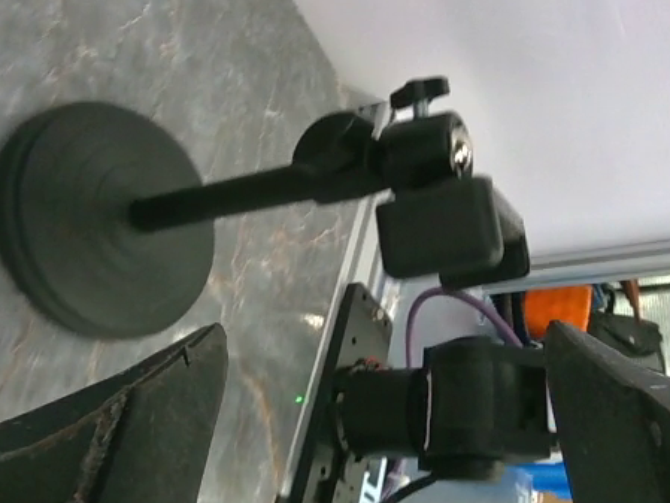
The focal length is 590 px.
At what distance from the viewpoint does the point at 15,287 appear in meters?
0.246

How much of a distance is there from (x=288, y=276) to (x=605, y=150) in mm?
364

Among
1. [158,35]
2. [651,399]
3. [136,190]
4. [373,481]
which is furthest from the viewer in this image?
[373,481]

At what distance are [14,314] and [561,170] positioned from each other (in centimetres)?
52.6

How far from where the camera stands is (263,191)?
0.767ft

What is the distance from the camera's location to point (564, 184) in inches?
24.21

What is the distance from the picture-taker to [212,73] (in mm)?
367

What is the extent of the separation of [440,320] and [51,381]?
1.461 feet

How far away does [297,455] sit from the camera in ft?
1.265

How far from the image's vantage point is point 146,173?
0.290m

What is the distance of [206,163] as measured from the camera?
351 mm

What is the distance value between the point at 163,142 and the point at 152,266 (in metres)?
0.065

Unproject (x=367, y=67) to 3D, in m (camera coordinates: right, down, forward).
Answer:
(0.031, -0.172, 0.550)

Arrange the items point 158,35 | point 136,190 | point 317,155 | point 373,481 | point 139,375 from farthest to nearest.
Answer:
point 373,481 → point 158,35 → point 136,190 → point 317,155 → point 139,375

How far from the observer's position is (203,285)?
1.043 feet

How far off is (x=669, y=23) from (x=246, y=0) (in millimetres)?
334

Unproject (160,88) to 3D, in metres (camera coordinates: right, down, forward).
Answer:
(-0.094, -0.088, 0.329)

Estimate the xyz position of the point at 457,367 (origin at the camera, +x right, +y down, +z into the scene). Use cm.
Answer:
(7.5, 7.1, 35.0)

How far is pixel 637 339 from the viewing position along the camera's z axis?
3.331 meters

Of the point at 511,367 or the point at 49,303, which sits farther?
the point at 511,367

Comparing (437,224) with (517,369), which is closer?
(437,224)

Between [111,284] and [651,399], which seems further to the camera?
[111,284]

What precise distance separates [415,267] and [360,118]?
56 millimetres
